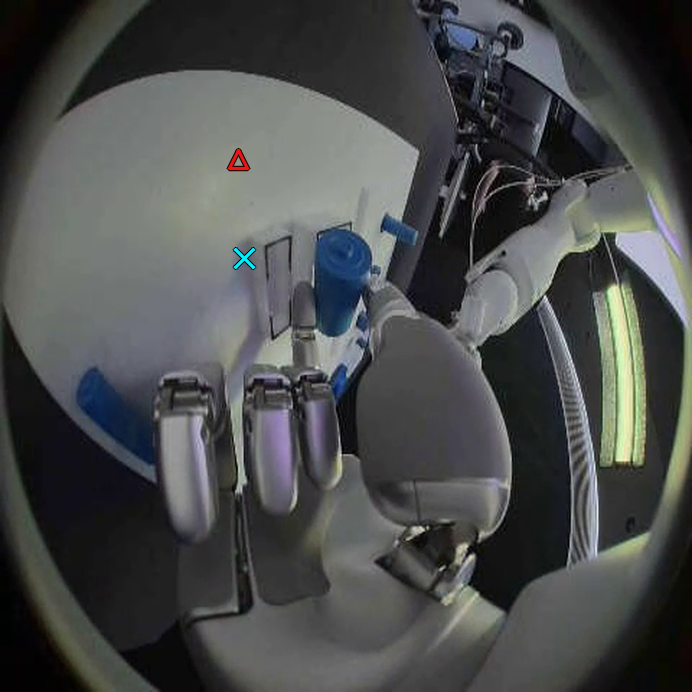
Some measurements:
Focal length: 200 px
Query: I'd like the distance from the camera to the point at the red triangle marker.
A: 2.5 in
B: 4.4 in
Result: A
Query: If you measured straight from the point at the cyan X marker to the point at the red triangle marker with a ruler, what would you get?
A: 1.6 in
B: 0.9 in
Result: A
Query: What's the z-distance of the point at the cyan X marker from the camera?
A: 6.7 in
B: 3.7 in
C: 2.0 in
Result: B
